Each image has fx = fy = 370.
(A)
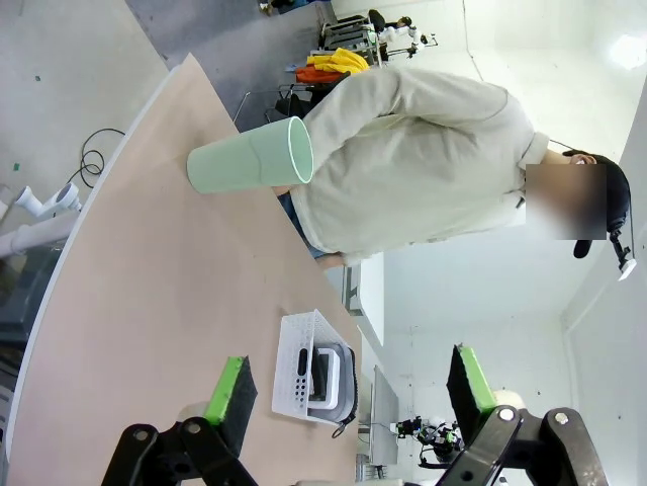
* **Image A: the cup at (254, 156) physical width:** 2.9 inches
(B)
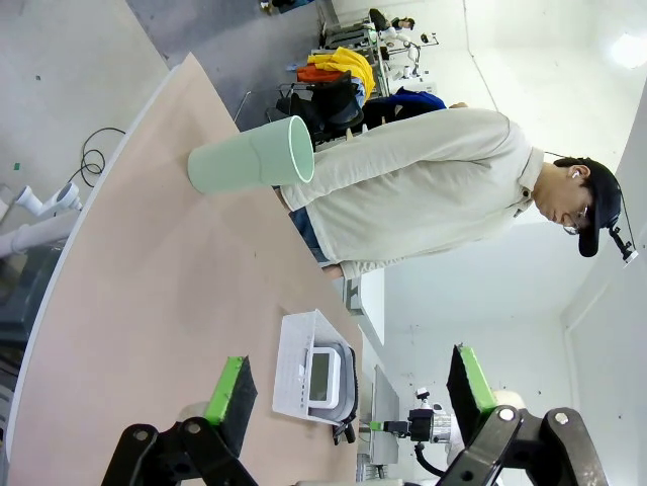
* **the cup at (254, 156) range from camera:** 17.1 inches
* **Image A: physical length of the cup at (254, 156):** 6.9 inches
